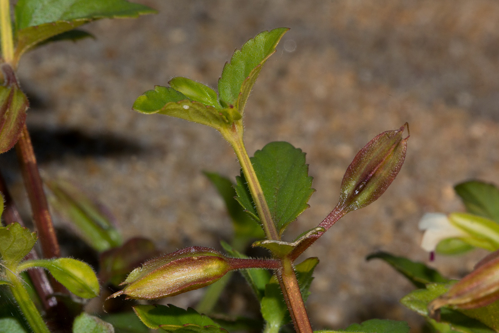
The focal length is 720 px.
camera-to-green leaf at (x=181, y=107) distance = 0.05 m
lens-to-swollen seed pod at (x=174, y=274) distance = 0.05 m
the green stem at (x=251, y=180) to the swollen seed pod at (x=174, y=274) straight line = 0.01 m
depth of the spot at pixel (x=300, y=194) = 0.06 m
